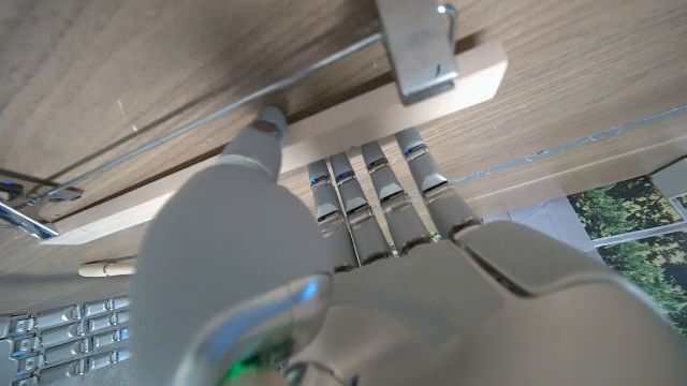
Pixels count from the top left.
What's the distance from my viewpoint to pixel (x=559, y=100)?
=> 14.8cm from the camera.
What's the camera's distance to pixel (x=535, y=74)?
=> Roughly 12.5cm from the viewpoint.
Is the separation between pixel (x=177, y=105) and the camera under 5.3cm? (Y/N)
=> N
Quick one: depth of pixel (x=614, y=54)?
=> 11.9cm from the camera.
